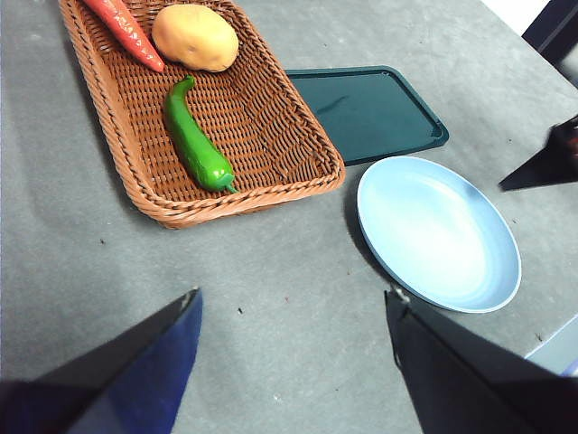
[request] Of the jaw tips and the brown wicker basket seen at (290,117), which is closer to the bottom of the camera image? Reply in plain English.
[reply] The jaw tips are closer to the bottom edge than the brown wicker basket seen at (290,117).
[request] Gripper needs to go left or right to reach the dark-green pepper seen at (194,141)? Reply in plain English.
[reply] In the photo, the dark-green pepper seen at (194,141) is found to the left of the gripper.
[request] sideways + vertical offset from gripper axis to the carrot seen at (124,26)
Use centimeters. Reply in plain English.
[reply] The alignment correction needed for the carrot seen at (124,26) in the tool frame is 16.8 centimeters left and 10.6 centimeters up.
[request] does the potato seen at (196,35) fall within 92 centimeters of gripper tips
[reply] yep
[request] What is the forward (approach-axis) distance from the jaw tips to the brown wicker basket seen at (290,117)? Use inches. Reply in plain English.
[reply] Measured along the approach axis, the fingertips are short of the brown wicker basket seen at (290,117) by 12.4 inches.
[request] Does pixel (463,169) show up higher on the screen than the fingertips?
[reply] Yep.
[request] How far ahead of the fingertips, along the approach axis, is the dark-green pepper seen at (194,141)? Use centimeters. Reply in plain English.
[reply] The forward offset of the dark-green pepper seen at (194,141) from the gripper's fingertips along the gripper's axis is 25.1 centimeters.
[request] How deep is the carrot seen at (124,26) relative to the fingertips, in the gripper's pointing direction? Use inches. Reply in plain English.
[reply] The approach depth from the fingertips to the carrot seen at (124,26) is about 13.0 inches.
